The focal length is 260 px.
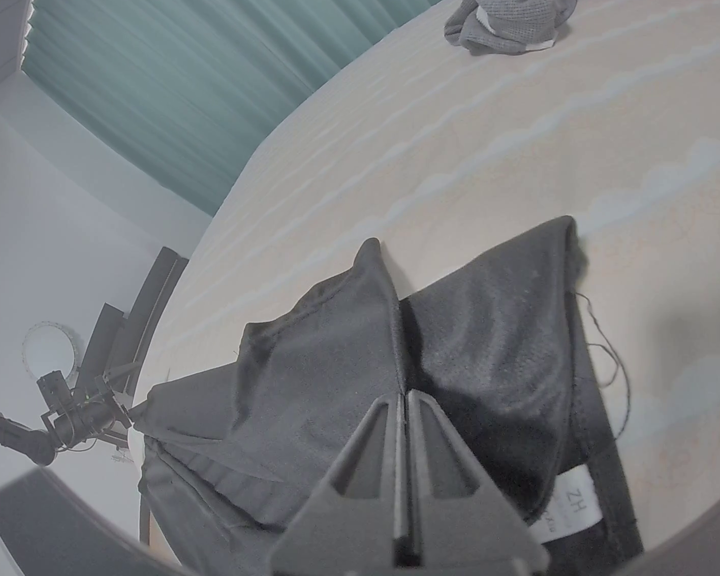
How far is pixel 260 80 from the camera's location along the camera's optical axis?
4.162ft

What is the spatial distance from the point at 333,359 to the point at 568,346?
116 mm

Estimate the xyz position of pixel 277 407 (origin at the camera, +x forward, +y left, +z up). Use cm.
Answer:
(15.9, 5.3, -7.5)

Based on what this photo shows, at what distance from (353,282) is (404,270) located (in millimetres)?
34

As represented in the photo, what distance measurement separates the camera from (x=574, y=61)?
11.1cm

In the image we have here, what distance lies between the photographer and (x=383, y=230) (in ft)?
0.569

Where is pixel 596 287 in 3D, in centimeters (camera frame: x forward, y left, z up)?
(7.3, -8.6, -0.2)

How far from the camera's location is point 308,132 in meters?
0.531

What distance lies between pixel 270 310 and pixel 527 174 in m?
0.226

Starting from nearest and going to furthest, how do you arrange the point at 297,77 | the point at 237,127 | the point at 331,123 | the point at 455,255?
the point at 455,255, the point at 331,123, the point at 297,77, the point at 237,127

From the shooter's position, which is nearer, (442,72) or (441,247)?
(441,247)

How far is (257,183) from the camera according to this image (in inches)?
25.15

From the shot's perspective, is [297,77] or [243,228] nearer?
[243,228]

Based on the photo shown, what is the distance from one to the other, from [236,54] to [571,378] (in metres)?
1.923

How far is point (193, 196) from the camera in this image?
223.5 centimetres

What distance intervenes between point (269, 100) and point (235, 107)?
0.896ft

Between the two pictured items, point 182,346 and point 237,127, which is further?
point 237,127

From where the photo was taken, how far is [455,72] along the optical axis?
215mm

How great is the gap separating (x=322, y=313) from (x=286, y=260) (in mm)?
112

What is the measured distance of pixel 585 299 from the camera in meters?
0.075

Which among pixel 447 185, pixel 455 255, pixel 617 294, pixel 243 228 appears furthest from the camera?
pixel 243 228

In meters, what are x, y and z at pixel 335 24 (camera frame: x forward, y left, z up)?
(0.958, 0.178, 1.323)

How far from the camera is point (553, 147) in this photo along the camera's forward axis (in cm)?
10.5
